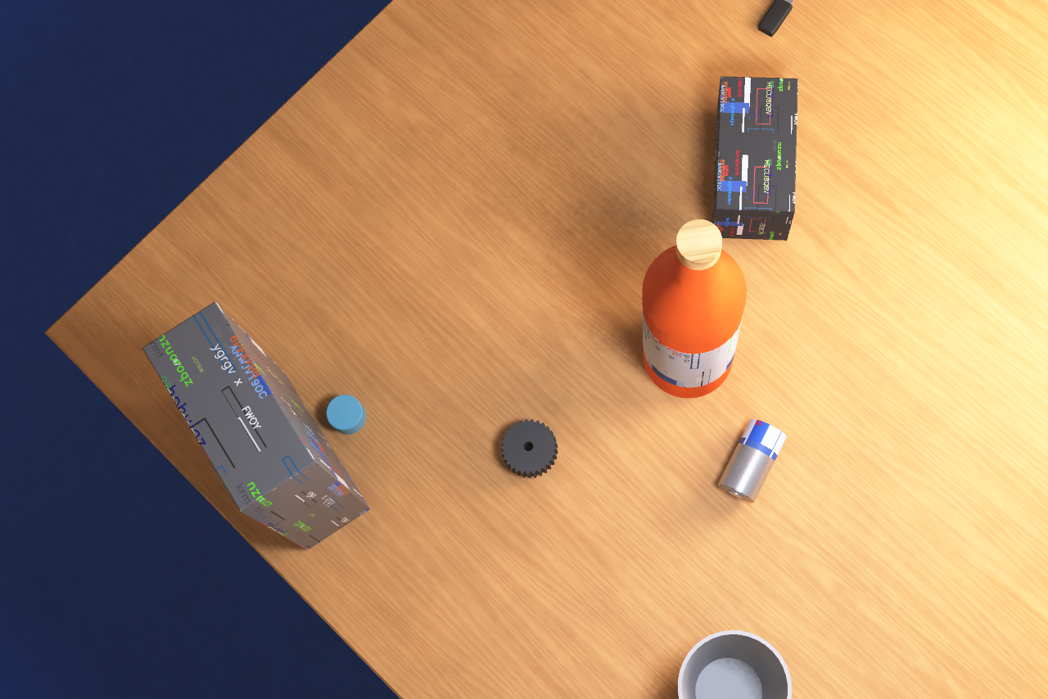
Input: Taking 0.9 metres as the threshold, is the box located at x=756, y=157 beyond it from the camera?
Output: Yes
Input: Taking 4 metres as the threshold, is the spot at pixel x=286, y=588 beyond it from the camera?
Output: No
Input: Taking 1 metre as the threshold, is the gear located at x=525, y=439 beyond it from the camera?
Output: Yes
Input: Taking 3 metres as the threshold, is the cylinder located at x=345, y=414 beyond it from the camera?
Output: No
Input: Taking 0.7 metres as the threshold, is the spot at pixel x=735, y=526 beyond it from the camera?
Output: Yes
